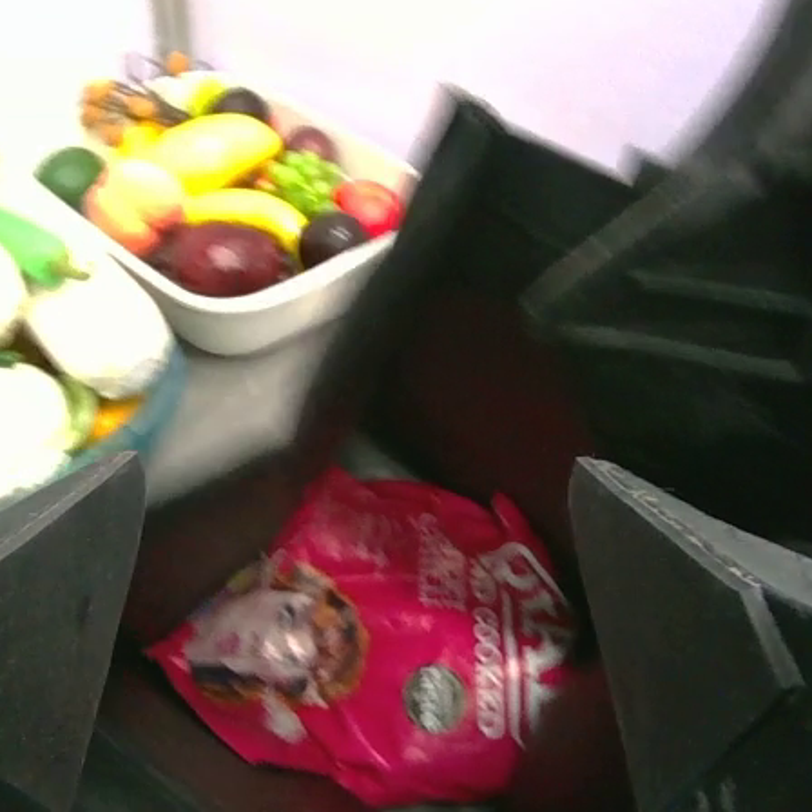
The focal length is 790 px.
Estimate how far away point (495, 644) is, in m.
0.426
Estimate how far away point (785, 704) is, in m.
0.075
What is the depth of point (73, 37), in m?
0.757
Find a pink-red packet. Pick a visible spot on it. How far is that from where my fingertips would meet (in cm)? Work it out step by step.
Where the fingertips would meet: at (353, 475), depth ≈ 14.9 cm
Pink-red packet: at (367, 666), depth ≈ 42.5 cm
Forward = object depth − fingertip depth = 42.5 − 14.9 = 27.6 cm
Right of the fingertips ≈ 0.2 cm
Down from the fingertips ≈ 13.8 cm
Straight-line distance = √(forward² + right² + down²) = √(27.6² + 0.2² + 13.8²) = 30.9 cm
